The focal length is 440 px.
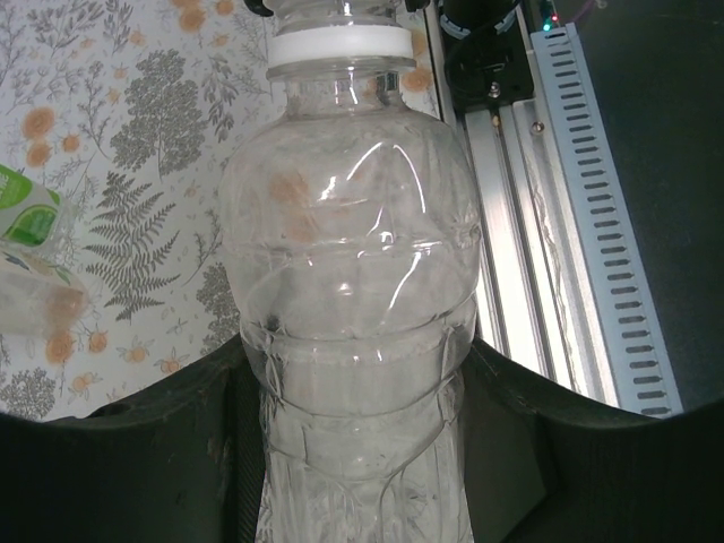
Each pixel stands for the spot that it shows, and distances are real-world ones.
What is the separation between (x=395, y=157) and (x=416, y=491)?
0.074m

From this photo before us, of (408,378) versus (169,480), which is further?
(408,378)

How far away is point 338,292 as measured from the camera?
0.089m

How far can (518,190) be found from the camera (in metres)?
0.371

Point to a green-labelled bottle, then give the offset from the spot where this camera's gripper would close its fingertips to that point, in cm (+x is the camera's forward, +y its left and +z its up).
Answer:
[25, 221], offset (23.5, 29.3, 6.4)

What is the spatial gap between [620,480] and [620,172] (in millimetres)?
379

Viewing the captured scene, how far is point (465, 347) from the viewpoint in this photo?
10.7 cm

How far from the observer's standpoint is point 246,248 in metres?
0.097

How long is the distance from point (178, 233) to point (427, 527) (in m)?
0.375

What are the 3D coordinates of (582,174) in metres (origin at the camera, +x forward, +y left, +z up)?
(0.365, -0.186, 0.081)

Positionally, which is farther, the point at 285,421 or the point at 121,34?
the point at 121,34

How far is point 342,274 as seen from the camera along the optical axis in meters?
0.088

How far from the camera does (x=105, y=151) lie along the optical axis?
1.492ft

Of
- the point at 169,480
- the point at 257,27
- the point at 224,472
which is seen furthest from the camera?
the point at 257,27

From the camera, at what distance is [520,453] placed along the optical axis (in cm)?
6.9

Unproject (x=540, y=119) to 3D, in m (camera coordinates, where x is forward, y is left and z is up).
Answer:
(0.384, -0.159, 0.134)

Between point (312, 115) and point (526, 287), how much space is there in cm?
29.5

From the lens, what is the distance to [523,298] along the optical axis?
0.347 metres
